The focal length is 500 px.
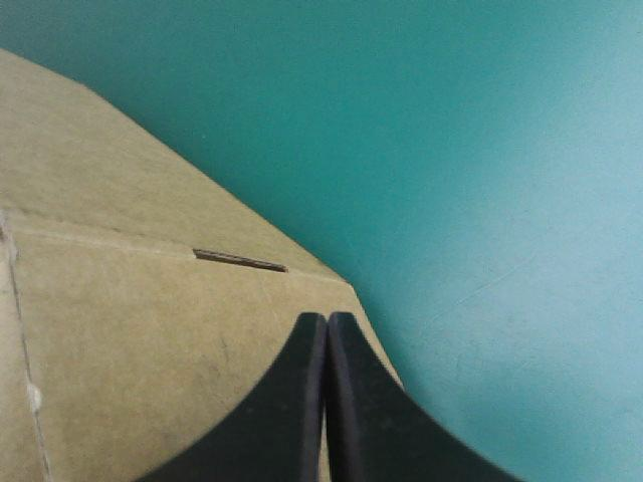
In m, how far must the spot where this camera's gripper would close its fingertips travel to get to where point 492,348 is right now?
0.178

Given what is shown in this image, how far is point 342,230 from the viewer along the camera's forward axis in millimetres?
325

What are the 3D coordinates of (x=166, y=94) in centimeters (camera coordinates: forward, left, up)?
(42.5, 13.1, 10.5)

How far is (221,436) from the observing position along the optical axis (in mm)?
70

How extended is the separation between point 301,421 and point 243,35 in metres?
0.389

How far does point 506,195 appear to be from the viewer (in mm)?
293

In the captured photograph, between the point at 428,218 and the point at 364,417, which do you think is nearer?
the point at 364,417

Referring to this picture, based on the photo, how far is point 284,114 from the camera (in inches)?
14.63

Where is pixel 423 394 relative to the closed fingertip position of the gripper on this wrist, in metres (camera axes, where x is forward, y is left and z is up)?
(0.154, -0.056, -0.066)

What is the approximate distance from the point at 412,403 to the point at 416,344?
0.699ft

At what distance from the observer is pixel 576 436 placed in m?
0.244

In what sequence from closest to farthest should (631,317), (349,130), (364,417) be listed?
(364,417), (631,317), (349,130)

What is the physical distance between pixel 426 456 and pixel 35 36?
594 millimetres

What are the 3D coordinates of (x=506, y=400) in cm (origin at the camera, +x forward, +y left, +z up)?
(26.0, -9.7, -9.5)

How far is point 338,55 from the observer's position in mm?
371

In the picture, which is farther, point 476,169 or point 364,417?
point 476,169

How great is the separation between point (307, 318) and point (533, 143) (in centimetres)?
23.4

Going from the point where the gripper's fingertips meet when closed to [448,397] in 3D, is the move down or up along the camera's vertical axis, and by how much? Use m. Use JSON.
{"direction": "down", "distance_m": 0.065}

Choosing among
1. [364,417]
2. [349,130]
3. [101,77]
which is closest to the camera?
[364,417]

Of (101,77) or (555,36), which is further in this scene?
(101,77)

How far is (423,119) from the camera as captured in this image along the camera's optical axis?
328 millimetres

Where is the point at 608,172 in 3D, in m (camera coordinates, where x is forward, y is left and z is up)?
(0.277, -0.159, 0.025)

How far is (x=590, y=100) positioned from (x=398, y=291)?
158 mm

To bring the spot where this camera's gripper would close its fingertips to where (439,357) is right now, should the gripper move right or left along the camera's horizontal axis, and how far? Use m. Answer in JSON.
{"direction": "right", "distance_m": 0.065}

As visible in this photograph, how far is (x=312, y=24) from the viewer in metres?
0.389

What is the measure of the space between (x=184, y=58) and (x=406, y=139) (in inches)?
8.59

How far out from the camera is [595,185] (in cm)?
27.7
